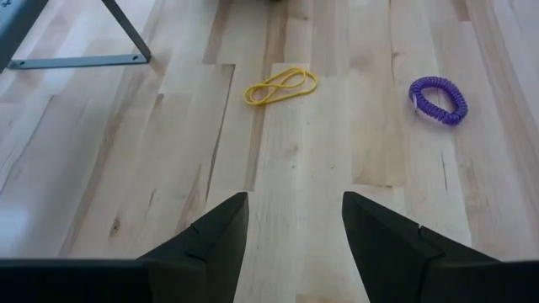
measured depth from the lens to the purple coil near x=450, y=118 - 24 cm
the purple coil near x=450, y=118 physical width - 5 cm
